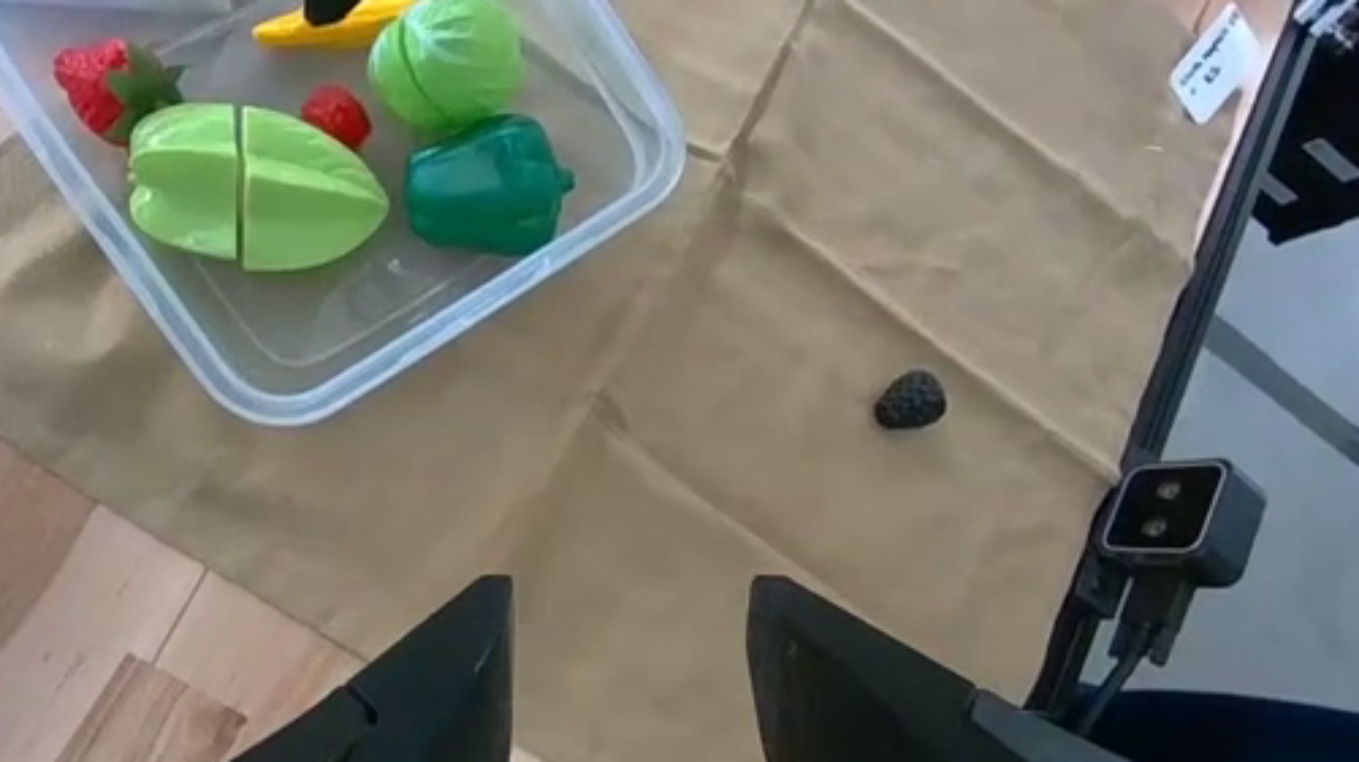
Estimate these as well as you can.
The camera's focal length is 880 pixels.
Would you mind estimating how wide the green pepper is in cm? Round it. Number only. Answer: 6
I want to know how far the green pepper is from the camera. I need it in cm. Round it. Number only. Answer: 29
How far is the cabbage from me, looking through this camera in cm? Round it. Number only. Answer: 29
